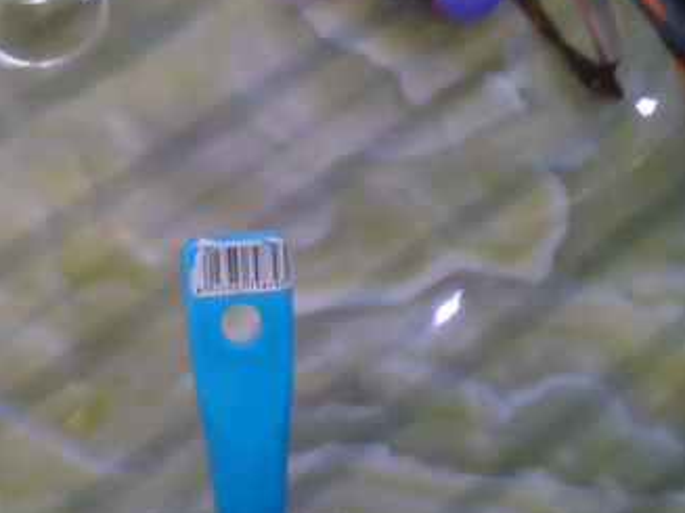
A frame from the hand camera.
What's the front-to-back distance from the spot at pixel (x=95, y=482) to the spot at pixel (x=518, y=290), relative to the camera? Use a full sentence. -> Relative to the camera, the spot at pixel (x=518, y=290) is deeper than the spot at pixel (x=95, y=482) by 2 inches.
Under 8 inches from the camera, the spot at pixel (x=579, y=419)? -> No
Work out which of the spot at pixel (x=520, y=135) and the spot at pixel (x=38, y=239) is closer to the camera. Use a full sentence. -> Checking the spot at pixel (x=520, y=135) against the spot at pixel (x=38, y=239), the one with less depth is the spot at pixel (x=38, y=239).
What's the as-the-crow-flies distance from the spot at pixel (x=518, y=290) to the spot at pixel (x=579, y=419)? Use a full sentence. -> From the spot at pixel (x=518, y=290) to the spot at pixel (x=579, y=419) it is 2 inches.
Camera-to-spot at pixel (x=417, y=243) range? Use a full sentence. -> In this image, the depth of the spot at pixel (x=417, y=243) is roughly 13 inches.
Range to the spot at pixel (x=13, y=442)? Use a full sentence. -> The distance from the camera to the spot at pixel (x=13, y=442) is 12 inches.
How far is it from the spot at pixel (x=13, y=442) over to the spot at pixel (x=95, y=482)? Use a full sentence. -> distance from the spot at pixel (x=13, y=442) to the spot at pixel (x=95, y=482) is roughly 1 inch
